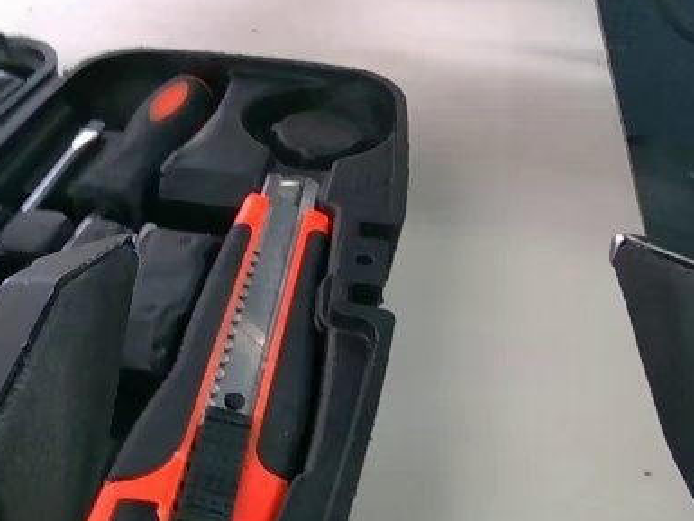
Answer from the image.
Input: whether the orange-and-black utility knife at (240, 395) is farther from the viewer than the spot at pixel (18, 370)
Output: Yes
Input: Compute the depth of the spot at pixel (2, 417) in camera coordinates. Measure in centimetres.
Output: About 6 cm
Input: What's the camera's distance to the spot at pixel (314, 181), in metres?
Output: About 0.24 m
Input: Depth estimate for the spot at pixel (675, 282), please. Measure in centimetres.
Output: About 9 cm
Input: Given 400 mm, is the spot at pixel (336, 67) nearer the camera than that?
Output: Yes
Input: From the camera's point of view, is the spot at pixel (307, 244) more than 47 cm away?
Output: No
